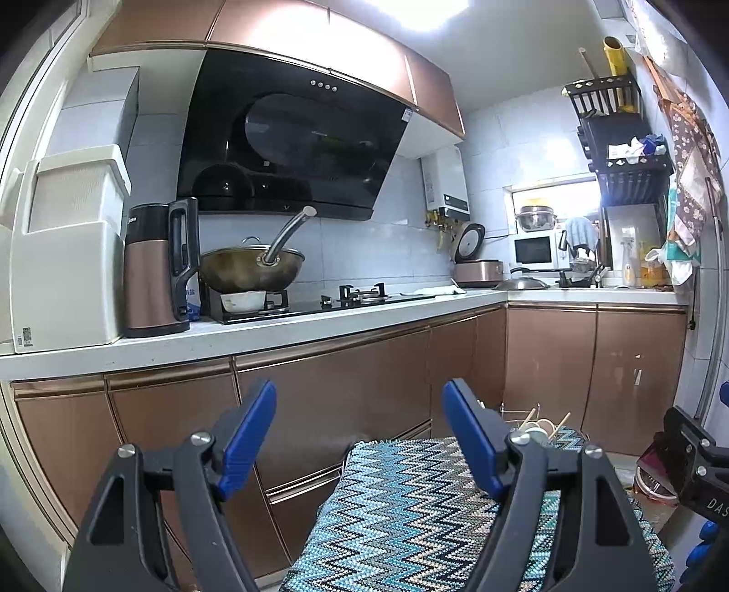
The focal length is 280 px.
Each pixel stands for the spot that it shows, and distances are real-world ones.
Q: How far off is point <261, 171> from point <507, 360>?
A: 1331 millimetres
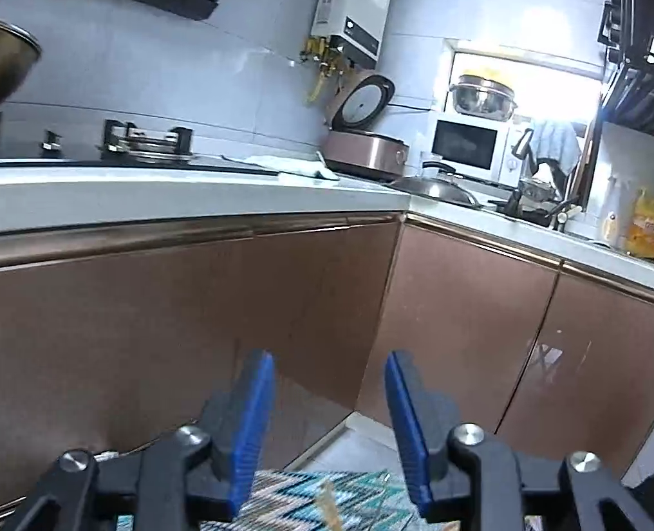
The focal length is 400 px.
Q: How far off is point <324, 100> from point <615, 412>?
A: 1498 millimetres
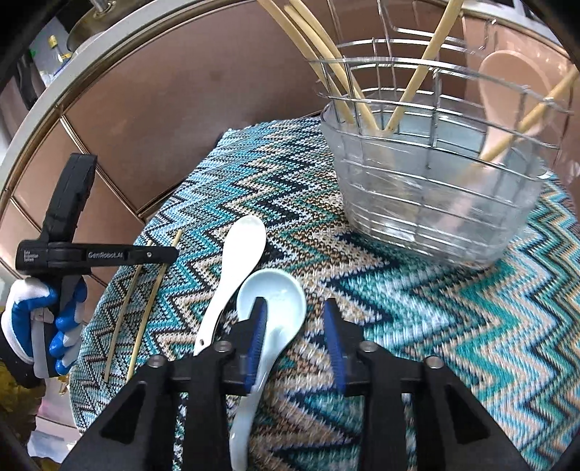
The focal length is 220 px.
Q: How far off is point <309, 137> from point <139, 365>?
A: 345 millimetres
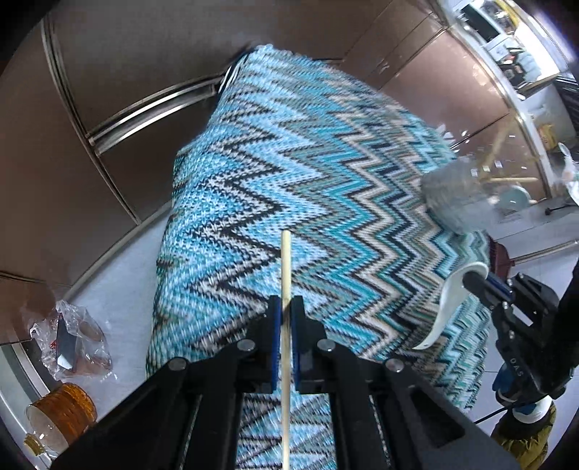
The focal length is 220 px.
Q: How far off is point <266, 206> from point <284, 401>?
A: 148 millimetres
